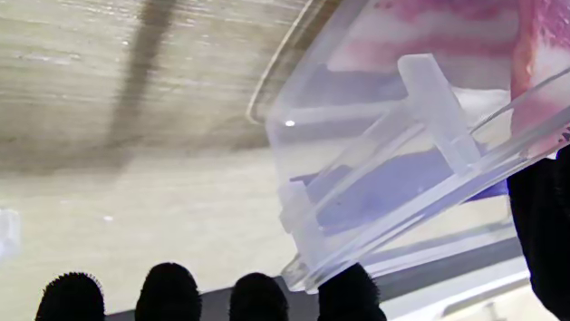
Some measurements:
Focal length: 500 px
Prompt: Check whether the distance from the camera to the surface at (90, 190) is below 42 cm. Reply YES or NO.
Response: YES

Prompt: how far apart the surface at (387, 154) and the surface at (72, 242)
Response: approx. 21.2 cm

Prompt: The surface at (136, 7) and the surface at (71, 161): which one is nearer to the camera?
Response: the surface at (136, 7)

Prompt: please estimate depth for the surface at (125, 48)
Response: approx. 13.4 cm

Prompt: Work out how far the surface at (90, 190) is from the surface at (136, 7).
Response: approx. 10.9 cm

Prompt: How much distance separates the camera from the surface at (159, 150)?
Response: approx. 19.5 cm

